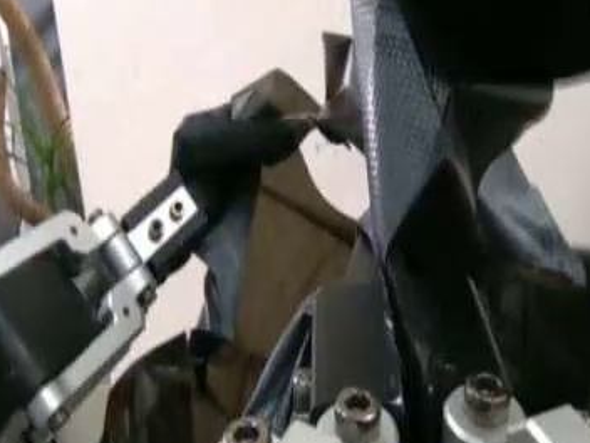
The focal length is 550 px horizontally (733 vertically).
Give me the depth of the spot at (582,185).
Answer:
Around 18 in
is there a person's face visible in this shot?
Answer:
no, none visible
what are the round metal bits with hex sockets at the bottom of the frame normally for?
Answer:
fastening parts together
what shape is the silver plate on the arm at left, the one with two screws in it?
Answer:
It's a flat, roughly rectangular plate.
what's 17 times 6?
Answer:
102
